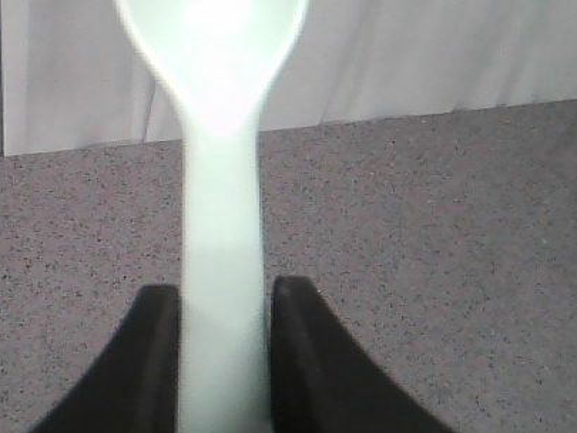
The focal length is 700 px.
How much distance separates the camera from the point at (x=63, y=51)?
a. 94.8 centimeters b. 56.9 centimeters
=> b.
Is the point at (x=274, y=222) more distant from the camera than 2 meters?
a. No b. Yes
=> a.
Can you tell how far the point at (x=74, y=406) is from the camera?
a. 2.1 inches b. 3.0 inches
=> b.
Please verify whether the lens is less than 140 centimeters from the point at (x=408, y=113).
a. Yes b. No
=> a.
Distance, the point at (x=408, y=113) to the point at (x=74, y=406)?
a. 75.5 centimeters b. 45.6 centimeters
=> a.
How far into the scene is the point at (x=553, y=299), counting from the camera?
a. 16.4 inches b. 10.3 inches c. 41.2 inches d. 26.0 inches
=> d.
